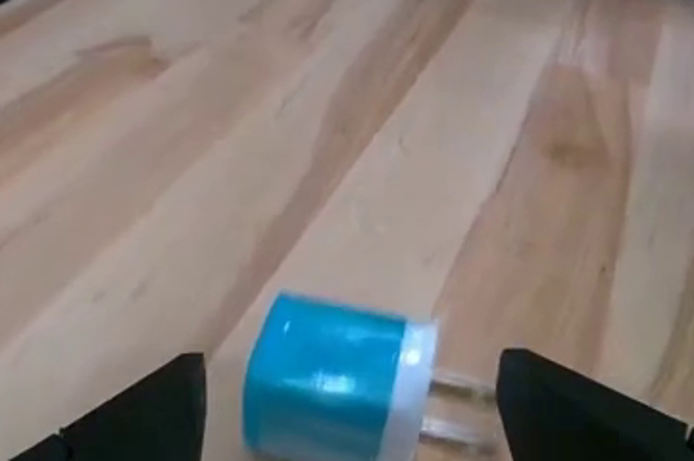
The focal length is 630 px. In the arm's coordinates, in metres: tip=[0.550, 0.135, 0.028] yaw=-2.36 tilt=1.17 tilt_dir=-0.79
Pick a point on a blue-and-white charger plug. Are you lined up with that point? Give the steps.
Blue-and-white charger plug: pixel (341, 410)
Where the gripper would land if lowered vertically: (368, 420)
Gap right in the image ≈ -0.005 m
Gap up in the image ≈ 0.002 m
Image right, in the arm's axes = (cos(yaw), sin(yaw)) = (cos(-2.36), sin(-2.36)) = (-0.710, -0.704)
Image up, in the arm's axes = (-sin(yaw), cos(yaw)) = (0.704, -0.710)
Move = gap right × image right + gap up × image up = -0.005 × (-0.710, -0.704) + 0.002 × (0.704, -0.710) = (0.005, 0.002) m
New position = tip + move = (0.550, 0.135) + (0.005, 0.002) = (0.555, 0.137) m
Length of the move = √(0.005² + 0.002²) = 0.005 m
Lined up (within 0.02 m)? 0.005 < 0.02, so yes
